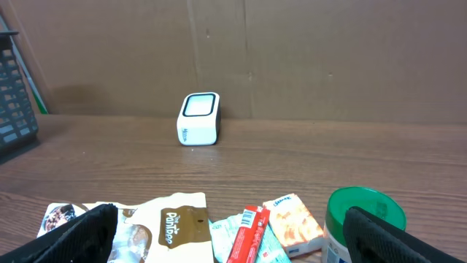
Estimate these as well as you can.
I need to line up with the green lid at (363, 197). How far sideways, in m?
0.129 m right

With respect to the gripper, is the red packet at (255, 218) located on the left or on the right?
Right

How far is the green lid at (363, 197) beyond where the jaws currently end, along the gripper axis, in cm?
Around 11.2 cm

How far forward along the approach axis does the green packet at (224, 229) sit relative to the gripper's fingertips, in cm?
Around 14.5 cm

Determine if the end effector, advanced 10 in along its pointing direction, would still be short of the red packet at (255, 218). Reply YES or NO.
NO

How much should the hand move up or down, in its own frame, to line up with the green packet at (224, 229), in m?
0.163 m down

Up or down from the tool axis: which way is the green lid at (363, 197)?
Down

